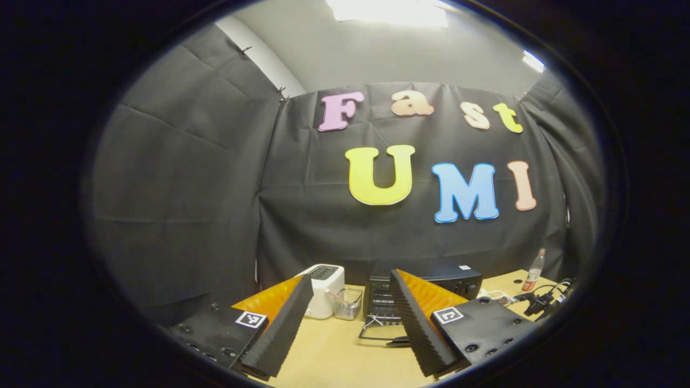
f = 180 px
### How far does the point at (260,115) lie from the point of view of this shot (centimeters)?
About 91.5 cm

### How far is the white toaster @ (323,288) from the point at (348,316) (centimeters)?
About 16.2 cm

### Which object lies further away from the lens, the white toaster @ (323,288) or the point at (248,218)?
The point at (248,218)

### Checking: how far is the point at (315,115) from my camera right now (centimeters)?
About 101.7 cm

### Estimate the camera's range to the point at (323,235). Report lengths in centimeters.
About 81.4 cm

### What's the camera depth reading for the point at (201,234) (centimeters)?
About 50.8 cm

